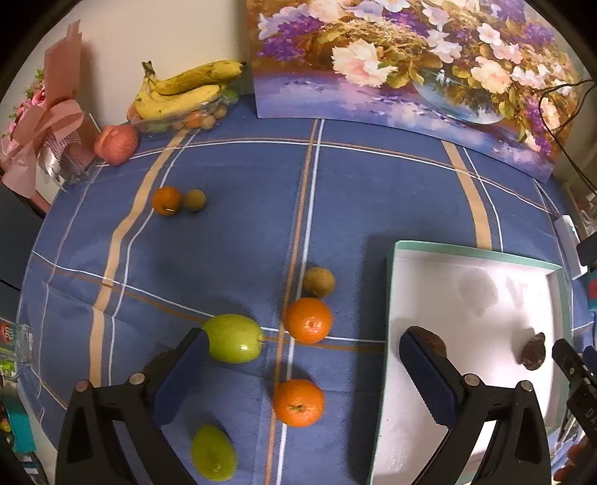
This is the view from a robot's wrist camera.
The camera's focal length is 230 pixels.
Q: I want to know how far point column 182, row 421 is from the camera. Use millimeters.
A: 152 millimetres
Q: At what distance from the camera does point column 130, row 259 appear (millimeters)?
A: 214 millimetres
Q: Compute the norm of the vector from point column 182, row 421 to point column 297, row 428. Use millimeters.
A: 107 millimetres
